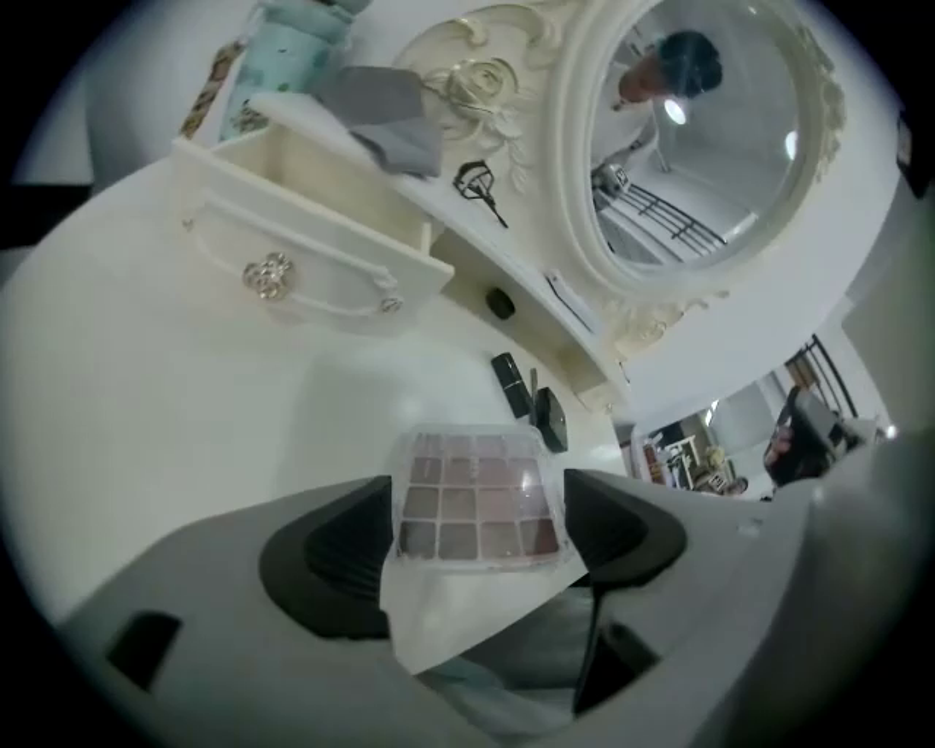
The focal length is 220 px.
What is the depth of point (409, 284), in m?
0.120
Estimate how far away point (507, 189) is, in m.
0.221
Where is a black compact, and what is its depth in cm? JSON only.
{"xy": [551, 418], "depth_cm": 24.8}
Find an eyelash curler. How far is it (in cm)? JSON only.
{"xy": [479, 184], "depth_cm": 18.0}
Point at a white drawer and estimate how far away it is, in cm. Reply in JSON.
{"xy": [310, 257], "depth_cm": 8.5}
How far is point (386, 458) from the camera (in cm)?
12.6
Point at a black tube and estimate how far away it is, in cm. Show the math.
Pixel: (510, 384)
Opposite edges: (499, 356), (526, 416)
Apparent size = √((526 − 499)² + (416 − 356)²) = 66 px
Actual size ≈ 7.4 cm
Distance = focal length × actual size / apparent size = 220 × 7.4 / 66 = 24.7 cm
